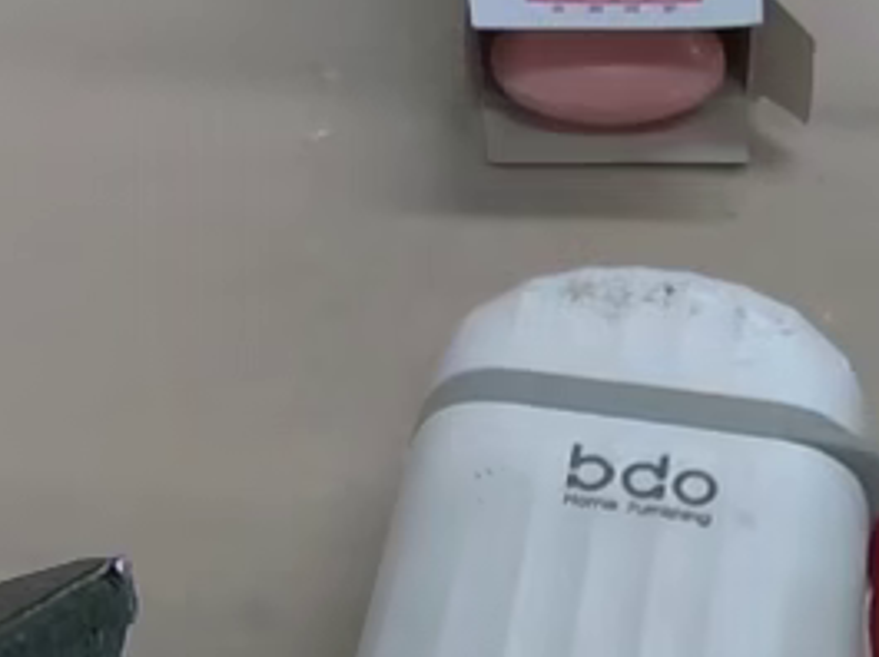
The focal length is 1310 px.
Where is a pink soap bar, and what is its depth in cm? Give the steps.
Position in the image: (608, 74)
Edge pixels: (489, 81), (728, 81)
Size in pixels = 728 - 489 = 239 px
True size ≈ 4.9 cm
Distance from the camera = focal length · true size / size in pixels = 1310 · 4.9 / 239 = 26.9 cm
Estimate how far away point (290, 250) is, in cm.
26.0
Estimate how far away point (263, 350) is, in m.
0.242
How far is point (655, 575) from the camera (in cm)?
15.7
